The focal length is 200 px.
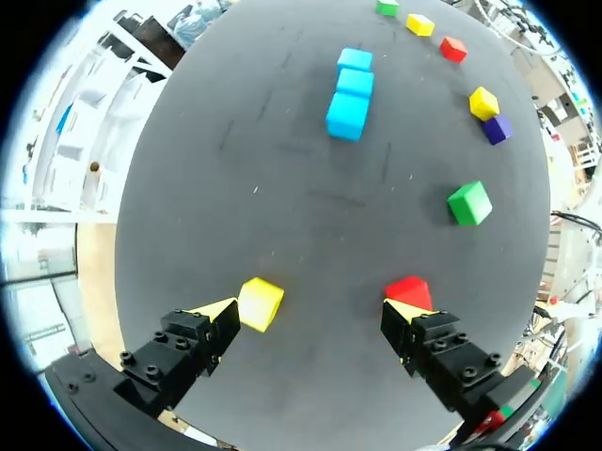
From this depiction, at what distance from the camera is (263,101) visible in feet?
0.58

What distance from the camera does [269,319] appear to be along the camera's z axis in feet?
0.48

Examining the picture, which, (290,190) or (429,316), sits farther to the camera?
(290,190)

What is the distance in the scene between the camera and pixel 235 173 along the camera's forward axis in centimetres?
17.7

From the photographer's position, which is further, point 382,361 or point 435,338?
point 382,361

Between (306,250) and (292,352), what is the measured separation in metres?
0.11

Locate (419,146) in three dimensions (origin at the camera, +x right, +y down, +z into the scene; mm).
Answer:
(108, -82, 160)

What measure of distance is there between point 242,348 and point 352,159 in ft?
0.73

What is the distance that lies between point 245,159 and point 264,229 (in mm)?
72

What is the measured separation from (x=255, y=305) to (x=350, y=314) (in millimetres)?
85

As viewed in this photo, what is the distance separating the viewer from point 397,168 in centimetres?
16.3

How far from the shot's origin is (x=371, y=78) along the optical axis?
13.6cm

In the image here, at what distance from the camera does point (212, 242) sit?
17.9 cm

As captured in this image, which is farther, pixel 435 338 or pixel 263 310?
pixel 263 310

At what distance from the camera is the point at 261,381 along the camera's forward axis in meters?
0.17

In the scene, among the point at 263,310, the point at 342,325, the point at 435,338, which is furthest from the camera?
the point at 342,325

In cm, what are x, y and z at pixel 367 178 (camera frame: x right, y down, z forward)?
(5.1, -4.6, 16.6)

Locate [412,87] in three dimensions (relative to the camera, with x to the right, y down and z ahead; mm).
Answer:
(117, -162, 159)

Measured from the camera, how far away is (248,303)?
146 mm

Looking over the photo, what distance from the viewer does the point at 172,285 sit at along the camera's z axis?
0.18 m

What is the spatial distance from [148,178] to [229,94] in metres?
0.15

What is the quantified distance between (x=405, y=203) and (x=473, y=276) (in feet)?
0.38

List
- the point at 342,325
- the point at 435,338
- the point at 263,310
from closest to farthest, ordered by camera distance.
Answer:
the point at 435,338, the point at 263,310, the point at 342,325
